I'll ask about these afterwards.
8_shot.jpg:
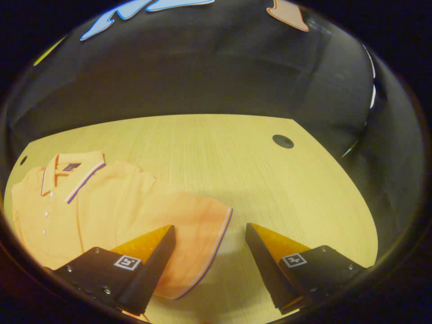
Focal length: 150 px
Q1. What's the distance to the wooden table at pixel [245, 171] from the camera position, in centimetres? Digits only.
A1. 21.5

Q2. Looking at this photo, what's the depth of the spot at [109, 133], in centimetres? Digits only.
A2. 25.7

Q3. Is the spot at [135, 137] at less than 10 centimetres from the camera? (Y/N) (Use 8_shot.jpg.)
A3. N

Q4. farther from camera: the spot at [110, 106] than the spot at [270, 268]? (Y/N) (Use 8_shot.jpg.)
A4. Y

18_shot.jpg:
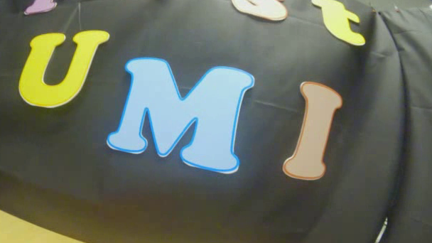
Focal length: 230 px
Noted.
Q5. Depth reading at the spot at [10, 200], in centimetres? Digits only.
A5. 45.9

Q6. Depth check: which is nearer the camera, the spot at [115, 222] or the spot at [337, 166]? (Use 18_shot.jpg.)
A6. spot at [115, 222]

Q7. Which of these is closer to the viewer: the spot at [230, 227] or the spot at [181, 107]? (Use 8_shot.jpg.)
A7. spot at [230, 227]

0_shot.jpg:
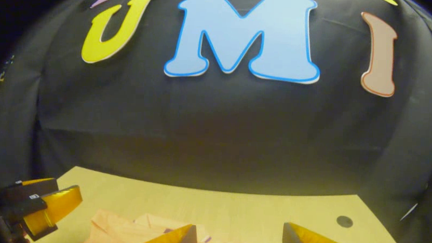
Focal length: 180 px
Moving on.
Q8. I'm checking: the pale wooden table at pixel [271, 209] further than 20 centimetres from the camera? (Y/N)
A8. Y

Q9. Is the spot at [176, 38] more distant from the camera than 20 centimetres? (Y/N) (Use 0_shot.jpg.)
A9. Y

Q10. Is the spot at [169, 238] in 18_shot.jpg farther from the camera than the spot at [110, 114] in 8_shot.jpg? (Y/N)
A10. Y

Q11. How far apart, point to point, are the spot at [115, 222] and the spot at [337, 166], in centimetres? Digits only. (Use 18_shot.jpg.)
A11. 69.5

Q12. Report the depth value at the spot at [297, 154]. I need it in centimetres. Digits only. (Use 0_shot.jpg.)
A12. 39.9

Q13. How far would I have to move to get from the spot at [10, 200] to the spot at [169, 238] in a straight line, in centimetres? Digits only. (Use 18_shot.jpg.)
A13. 55.4

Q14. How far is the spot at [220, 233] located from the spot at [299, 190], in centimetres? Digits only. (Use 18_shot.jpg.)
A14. 26.8

